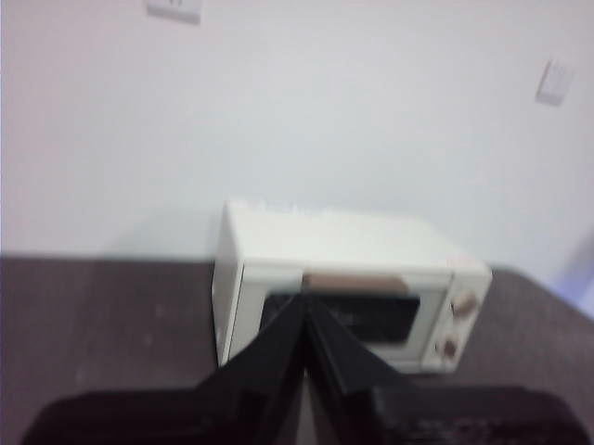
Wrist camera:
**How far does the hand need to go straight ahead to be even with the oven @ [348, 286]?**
Approx. 359 millimetres

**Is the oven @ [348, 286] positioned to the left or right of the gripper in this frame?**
Right

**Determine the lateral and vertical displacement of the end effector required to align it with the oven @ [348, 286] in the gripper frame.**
54 millimetres right, then 187 millimetres down

